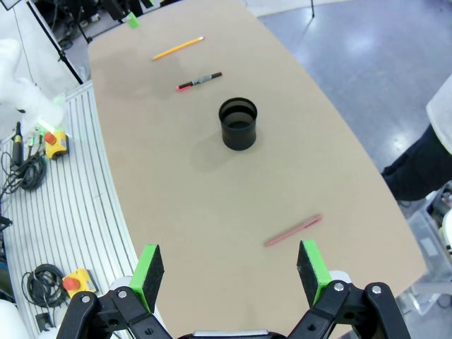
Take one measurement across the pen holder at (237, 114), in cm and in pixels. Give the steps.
Actual span ≈ 12.1 cm
Edges: (238, 97), (238, 150)
Span in pixels = 150 − 97 = 53 px
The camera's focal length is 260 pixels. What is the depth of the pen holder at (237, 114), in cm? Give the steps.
Depth = focal length × actual span / span in pixels = 260 × 12.1 / 53 = 59.4 cm
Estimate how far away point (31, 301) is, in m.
0.590
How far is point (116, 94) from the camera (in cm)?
70.3
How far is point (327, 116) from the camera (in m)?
0.621
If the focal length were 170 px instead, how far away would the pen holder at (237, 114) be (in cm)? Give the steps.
Depth = focal length × actual span / span in pixels = 170 × 12.1 / 53 = 38.8 cm
